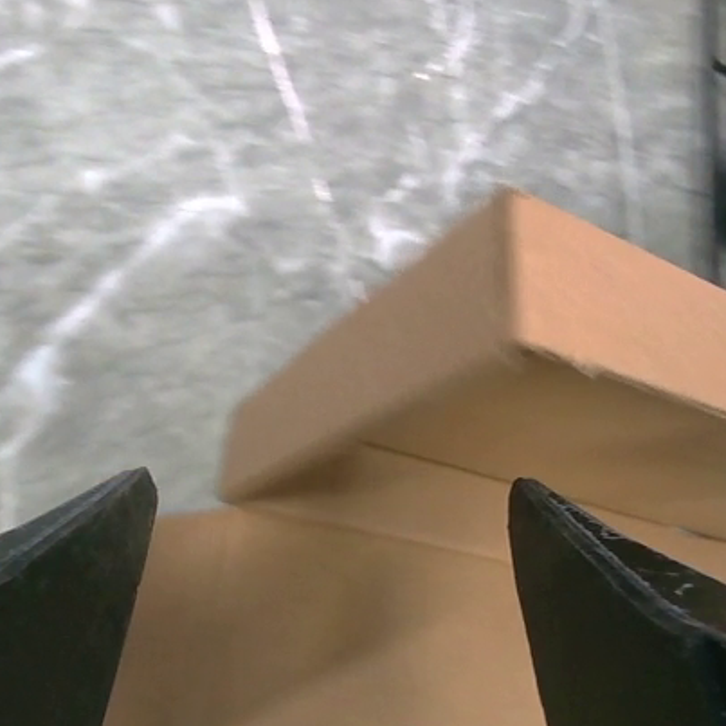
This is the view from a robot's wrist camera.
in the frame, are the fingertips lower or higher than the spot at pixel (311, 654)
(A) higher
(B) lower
(A)
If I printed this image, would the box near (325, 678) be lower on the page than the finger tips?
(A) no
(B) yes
(B)
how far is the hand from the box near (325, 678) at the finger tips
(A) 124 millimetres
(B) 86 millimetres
(B)
